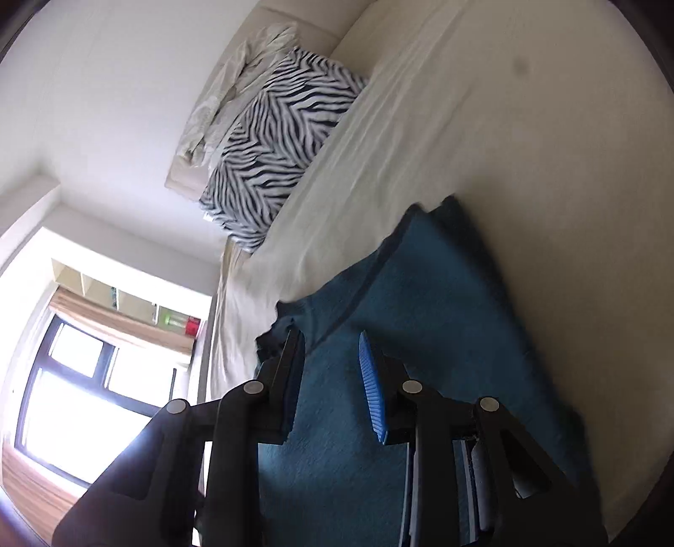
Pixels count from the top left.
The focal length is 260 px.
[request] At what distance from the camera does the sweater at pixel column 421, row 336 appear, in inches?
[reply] 6.0
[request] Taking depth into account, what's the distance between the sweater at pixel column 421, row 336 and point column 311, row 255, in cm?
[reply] 23.5
